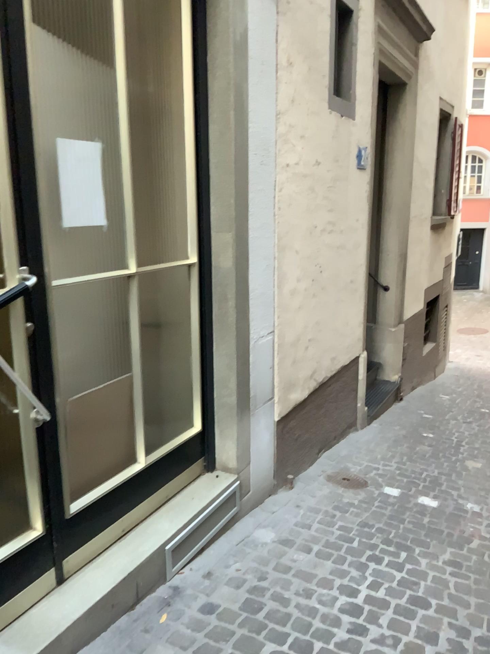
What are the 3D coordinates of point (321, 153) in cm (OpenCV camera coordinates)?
(49, -105, 345)

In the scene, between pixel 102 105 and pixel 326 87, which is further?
pixel 326 87

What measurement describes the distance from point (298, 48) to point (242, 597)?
272cm

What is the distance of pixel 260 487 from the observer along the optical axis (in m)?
3.11

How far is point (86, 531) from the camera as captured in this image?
6.98 feet

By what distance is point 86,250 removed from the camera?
2.22 m

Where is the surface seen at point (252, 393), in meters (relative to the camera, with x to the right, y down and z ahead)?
(0.05, 0.39, 2.89)

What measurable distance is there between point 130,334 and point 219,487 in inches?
39.2

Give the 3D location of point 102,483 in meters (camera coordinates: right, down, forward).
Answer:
(-0.58, 0.67, 2.25)

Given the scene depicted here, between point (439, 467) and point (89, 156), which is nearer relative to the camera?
point (89, 156)

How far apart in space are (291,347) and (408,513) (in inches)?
46.2

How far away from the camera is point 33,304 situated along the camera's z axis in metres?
1.74

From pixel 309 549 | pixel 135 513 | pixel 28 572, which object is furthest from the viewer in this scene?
pixel 309 549

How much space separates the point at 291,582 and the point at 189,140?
2.06 meters

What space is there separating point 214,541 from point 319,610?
0.63 metres

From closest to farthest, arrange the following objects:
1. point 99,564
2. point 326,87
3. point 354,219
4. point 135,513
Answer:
1. point 99,564
2. point 135,513
3. point 326,87
4. point 354,219

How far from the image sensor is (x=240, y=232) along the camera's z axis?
2.69 metres

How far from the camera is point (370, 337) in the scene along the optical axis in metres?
4.70

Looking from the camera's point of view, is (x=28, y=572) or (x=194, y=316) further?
(x=194, y=316)

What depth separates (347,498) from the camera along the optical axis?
3.30 metres

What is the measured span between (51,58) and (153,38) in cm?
83

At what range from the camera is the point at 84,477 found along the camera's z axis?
7.11 ft

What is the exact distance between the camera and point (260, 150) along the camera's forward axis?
269 centimetres
